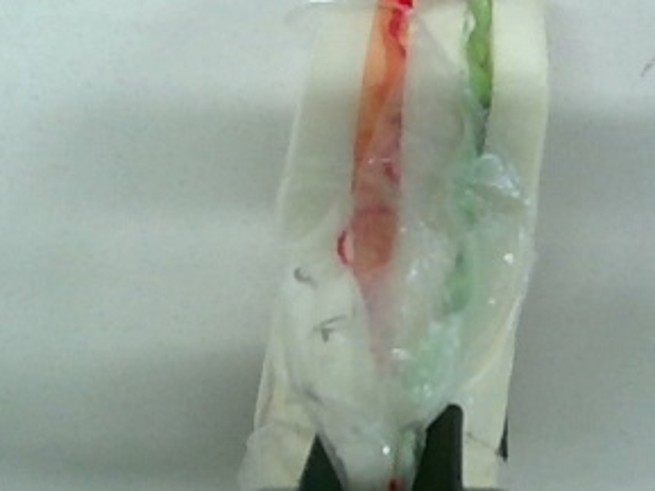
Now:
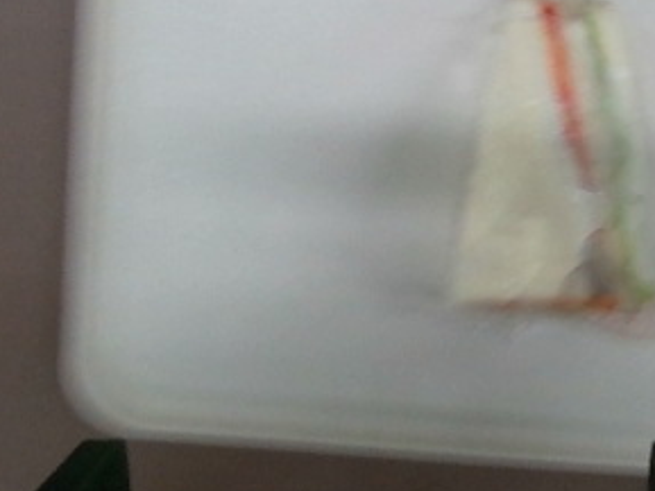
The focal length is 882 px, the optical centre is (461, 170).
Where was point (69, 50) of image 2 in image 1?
out of view
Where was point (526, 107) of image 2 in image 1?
hidden
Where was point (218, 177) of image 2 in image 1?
out of view
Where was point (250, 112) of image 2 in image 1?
out of view
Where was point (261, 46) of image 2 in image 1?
out of view
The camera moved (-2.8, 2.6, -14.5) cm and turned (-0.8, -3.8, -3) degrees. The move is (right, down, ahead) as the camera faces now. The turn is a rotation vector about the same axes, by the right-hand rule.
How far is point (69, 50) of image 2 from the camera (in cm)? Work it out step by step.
Same point in image 1: out of view, so can't triangulate
Depth ≈ 37.4 cm
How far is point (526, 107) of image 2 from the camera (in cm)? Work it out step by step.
Same point in image 1: hidden, so can't triangulate
Depth ≈ 39.2 cm
